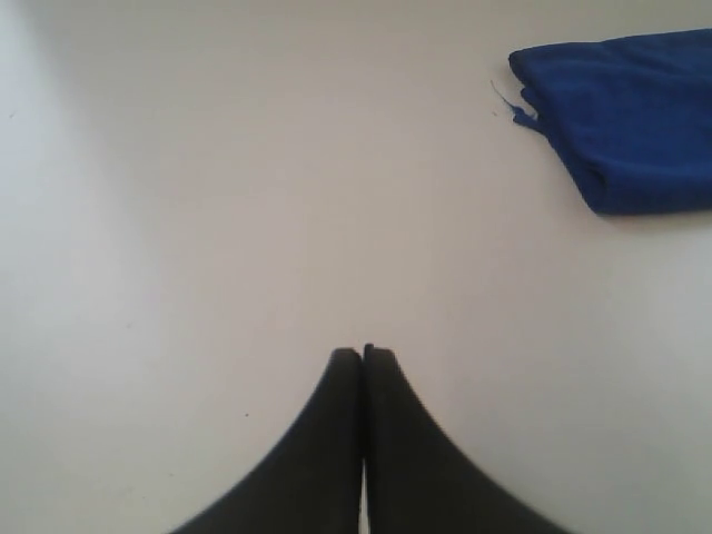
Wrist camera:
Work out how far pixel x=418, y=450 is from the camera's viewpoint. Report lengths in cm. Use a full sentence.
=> Pixel x=418, y=450 has a depth from the camera of 7.8 cm.
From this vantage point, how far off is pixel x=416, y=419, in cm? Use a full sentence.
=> From the viewpoint of this photo, pixel x=416, y=419 is 8.6 cm away.
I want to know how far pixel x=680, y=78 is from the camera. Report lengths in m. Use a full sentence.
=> Pixel x=680, y=78 lies at roughly 0.391 m from the camera.
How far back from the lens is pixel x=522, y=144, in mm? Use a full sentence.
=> Looking through the camera, pixel x=522, y=144 is about 370 mm away.
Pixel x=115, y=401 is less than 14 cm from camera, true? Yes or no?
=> No
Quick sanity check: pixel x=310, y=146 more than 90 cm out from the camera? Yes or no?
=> No
